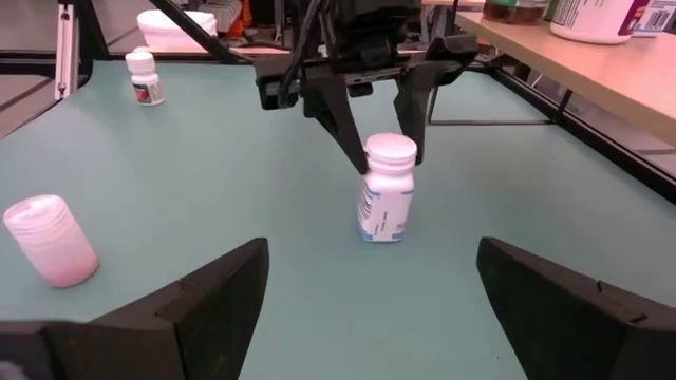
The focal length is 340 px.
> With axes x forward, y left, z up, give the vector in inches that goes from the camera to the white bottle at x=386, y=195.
(10.2, -1.4, -0.1)
